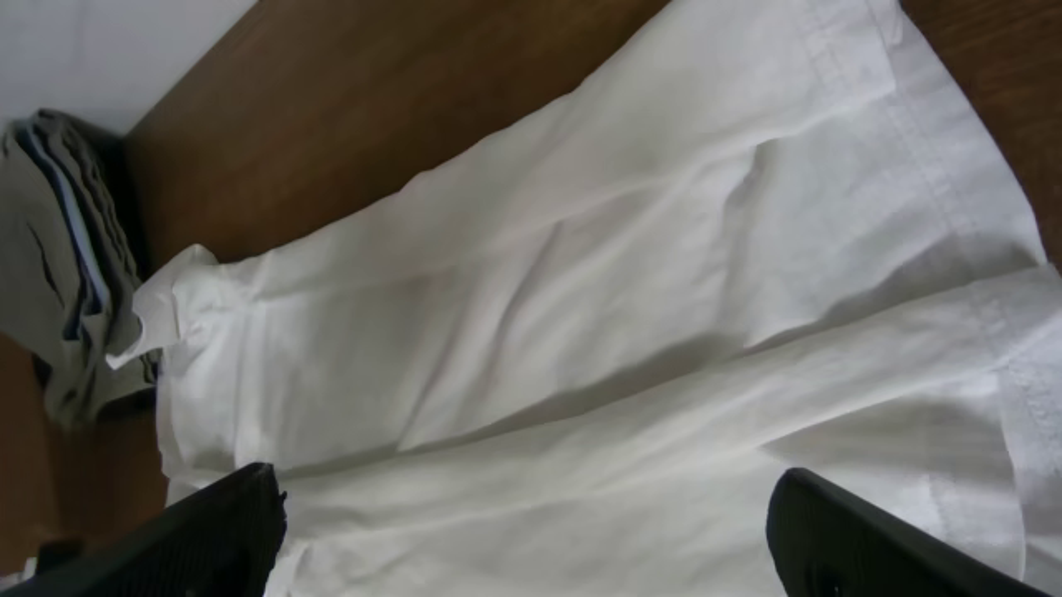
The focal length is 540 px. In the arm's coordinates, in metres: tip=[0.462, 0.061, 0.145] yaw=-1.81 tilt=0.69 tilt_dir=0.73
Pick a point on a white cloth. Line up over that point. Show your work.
White cloth: at (657, 307)
Going straight down, the gripper lands at: (737, 365)
Offset right in the image ≈ -0.035 m
Offset up in the image ≈ 0.021 m
Image right, in the arm's axes = (cos(yaw), sin(yaw)) = (cos(-1.81), sin(-1.81)) = (-0.237, -0.972)
Image up, in the arm's axes = (-sin(yaw), cos(yaw)) = (0.972, -0.237)
Move = offset right * image right + offset up * image up = -0.035 * (-0.237, -0.972) + 0.021 * (0.972, -0.237) = (0.029, 0.029) m
Goal = tip + move = (0.462, 0.061) + (0.029, 0.029) = (0.491, 0.090) m
Length of the move = sqrt(0.029^2 + 0.029^2) = 0.041 m
Lined up already (within 0.02 m)? 0.041 >= 0.02, so no
